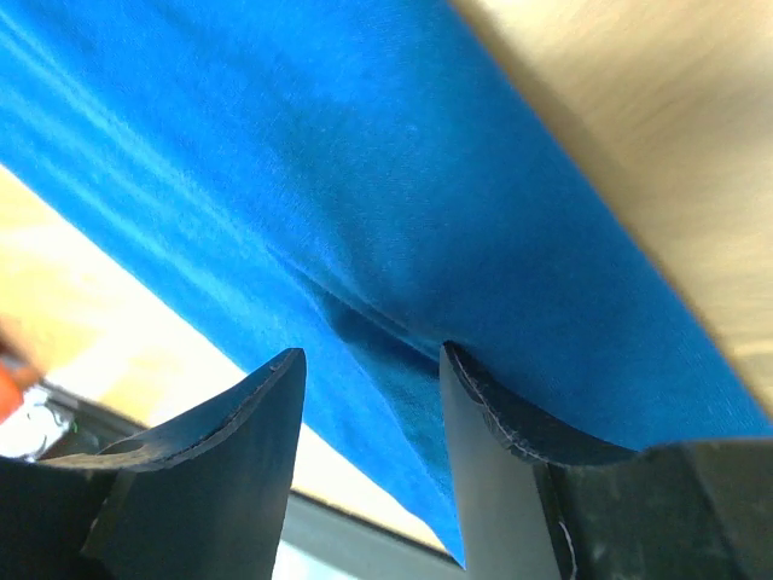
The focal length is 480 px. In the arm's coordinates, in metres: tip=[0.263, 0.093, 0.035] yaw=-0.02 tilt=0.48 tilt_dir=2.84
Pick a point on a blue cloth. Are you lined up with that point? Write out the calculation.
Blue cloth: at (323, 175)
Spot straight below the gripper: (378, 345)
Offset right in the picture ≈ -0.015 m
Offset up in the picture ≈ 0.056 m
Picture right, in the arm's axes = (cos(yaw), sin(yaw)) = (cos(-0.02), sin(-0.02)) = (1.000, -0.020)
Picture up, in the arm's axes = (-sin(yaw), cos(yaw)) = (0.020, 1.000)
Move = offset right × picture right + offset up × picture up = -0.015 × (1.000, -0.020) + 0.056 × (0.020, 1.000) = (-0.014, 0.056) m
Target = tip + move = (0.263, 0.093) + (-0.014, 0.056) = (0.249, 0.149) m
Distance to move = √((-0.014)² + 0.056²) = 0.058 m
Lined up (within 0.02 m)? 0.058 ≥ 0.02, so no
